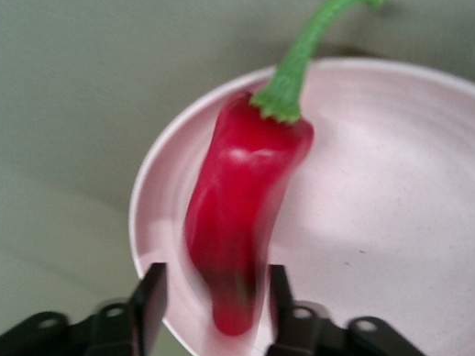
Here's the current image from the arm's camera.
- Taking the chili pepper as the fixed target, in which direction, right or left, must the pink plate located at (403,228) travel within the frame?
(a) left (b) right
- (a)
- For the chili pepper to reach the pink plate located at (403,228), which vertical direction in the image does it need to move?
(a) down (b) up
- (a)
